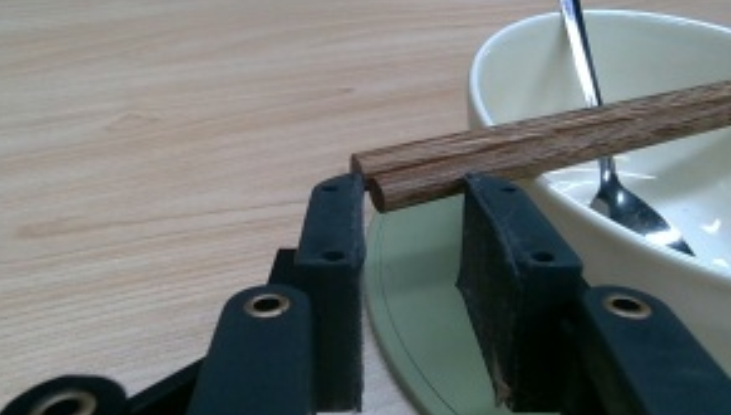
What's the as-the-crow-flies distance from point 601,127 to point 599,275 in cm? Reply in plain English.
Around 3.5 cm.
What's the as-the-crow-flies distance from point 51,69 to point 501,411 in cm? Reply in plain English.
Around 25.2 cm.
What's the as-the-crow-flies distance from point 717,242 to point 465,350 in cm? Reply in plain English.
Around 9.7 cm.
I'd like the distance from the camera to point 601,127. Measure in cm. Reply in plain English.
That's 12.5 cm.
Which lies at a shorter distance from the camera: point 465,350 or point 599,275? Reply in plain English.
That would be point 599,275.
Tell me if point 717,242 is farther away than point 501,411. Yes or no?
yes
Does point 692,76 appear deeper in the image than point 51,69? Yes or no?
no
